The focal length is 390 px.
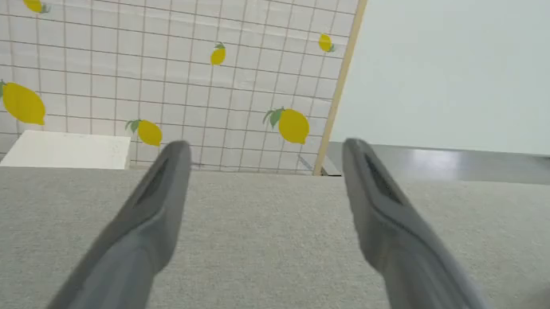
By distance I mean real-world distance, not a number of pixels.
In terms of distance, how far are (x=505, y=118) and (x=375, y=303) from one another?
1312 millimetres

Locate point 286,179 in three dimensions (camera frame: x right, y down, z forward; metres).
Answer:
(0.012, 0.026, 0.422)

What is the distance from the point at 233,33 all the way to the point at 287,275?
63.5 cm

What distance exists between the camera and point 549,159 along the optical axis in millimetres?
1661

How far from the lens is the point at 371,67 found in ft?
3.72

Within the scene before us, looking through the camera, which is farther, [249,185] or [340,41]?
[340,41]

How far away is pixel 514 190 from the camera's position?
52.1cm

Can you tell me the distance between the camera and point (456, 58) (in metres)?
1.19

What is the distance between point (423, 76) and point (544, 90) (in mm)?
483

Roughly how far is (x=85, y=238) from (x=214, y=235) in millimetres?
95

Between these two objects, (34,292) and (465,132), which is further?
(465,132)

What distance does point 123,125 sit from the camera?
0.86m

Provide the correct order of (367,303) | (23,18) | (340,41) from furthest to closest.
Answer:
(340,41) > (23,18) > (367,303)

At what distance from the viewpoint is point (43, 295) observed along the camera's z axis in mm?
232

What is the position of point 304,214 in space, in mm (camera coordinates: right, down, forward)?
(26, 55, 368)

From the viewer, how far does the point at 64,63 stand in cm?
76.3

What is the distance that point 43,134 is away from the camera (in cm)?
81.5
